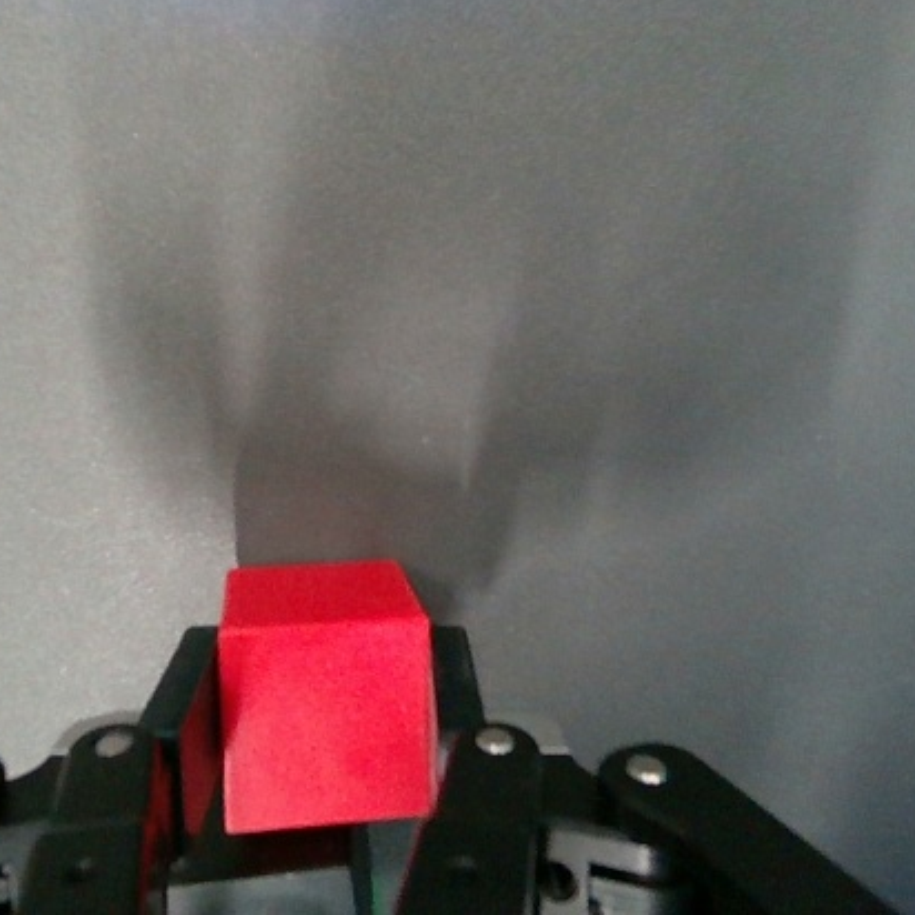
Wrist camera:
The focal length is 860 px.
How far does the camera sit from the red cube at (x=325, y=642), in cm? approx. 14cm
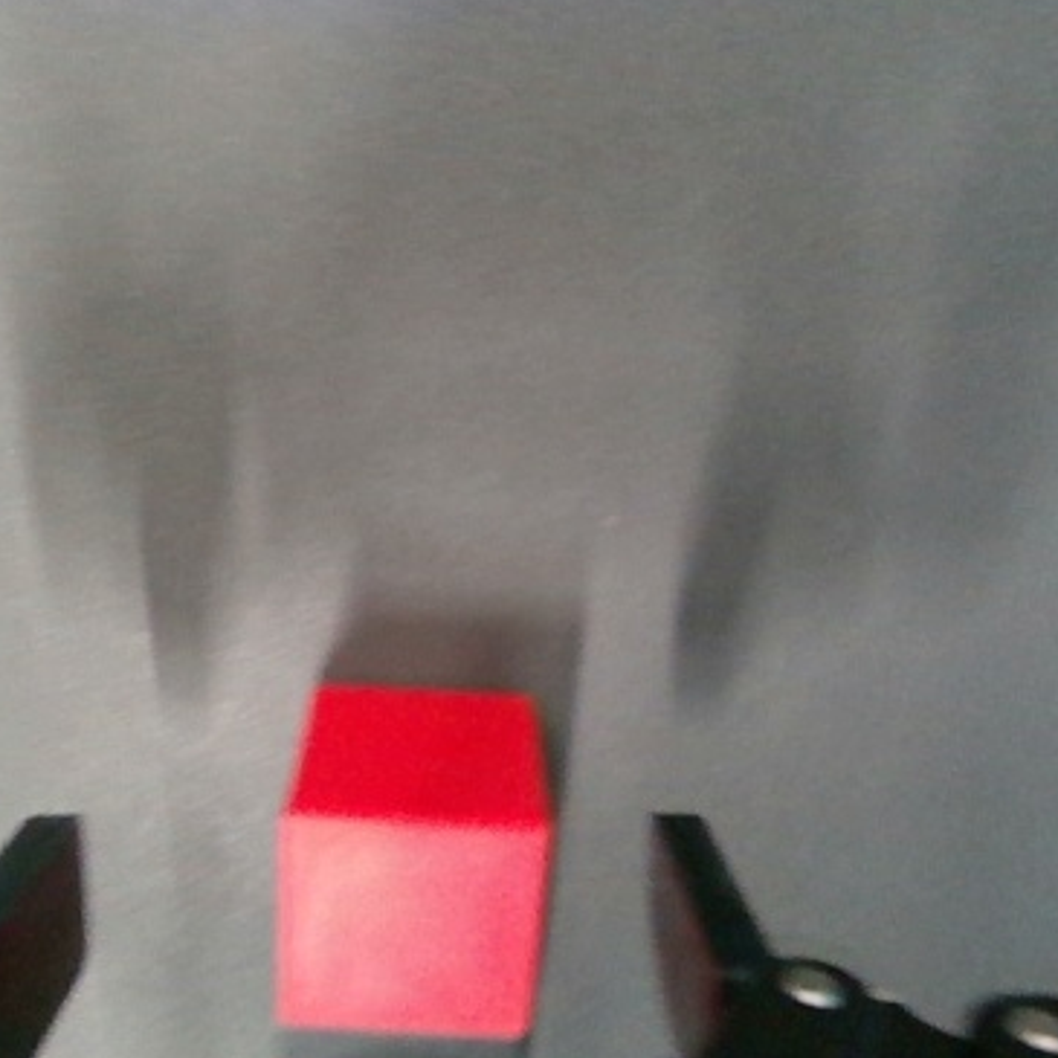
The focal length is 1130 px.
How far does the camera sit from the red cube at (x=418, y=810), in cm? approx. 15cm
